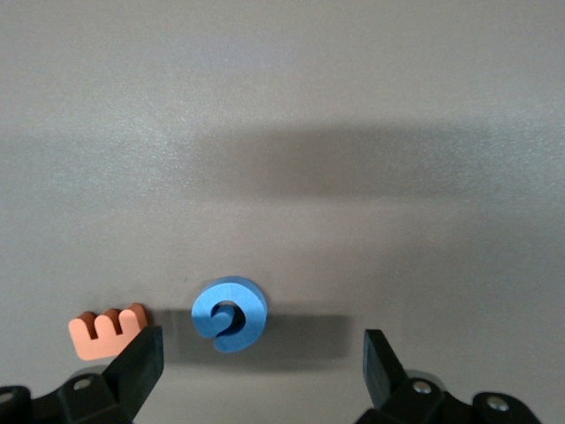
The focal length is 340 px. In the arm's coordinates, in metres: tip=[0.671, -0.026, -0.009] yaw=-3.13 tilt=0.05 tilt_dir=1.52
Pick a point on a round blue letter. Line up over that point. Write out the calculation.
Round blue letter: at (230, 314)
Going straight down, the gripper lands at: (263, 345)
Error right in the image: about -0.013 m
Error up in the image: about 0.020 m
Image right, in the arm's axes = (cos(yaw), sin(yaw)) = (cos(-3.13), sin(-3.13)) = (-1.000, -0.012)
Image up, in the arm's axes = (-sin(yaw), cos(yaw)) = (0.012, -1.000)
Move = error right * image right + error up * image up = -0.013 * (-1.000, -0.012) + 0.020 * (0.012, -1.000) = (0.013, -0.020) m
New position = tip + move = (0.671, -0.026) + (0.013, -0.020) = (0.684, -0.046) m
Length of the move = sqrt(0.013^2 + (-0.020)^2) = 0.024 m
Lined up to begin with (within 0.02 m)? 0.024 >= 0.02, so no
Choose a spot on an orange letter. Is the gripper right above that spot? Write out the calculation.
Orange letter: at (108, 329)
Going straight down, the gripper lands at: (263, 345)
Error right in the image: about -0.068 m
Error up in the image: about 0.014 m
Image right, in the arm's axes = (cos(yaw), sin(yaw)) = (cos(-3.13), sin(-3.13)) = (-1.000, -0.012)
Image up, in the arm's axes = (-sin(yaw), cos(yaw)) = (0.012, -1.000)
Move = error right * image right + error up * image up = -0.068 * (-1.000, -0.012) + 0.014 * (0.012, -1.000) = (0.068, -0.013) m
New position = tip + move = (0.671, -0.026) + (0.068, -0.013) = (0.739, -0.039) m
Length of the move = sqrt(0.068^2 + (-0.013)^2) = 0.069 m
Lined up (within 0.02 m)? 0.069 >= 0.02, so no
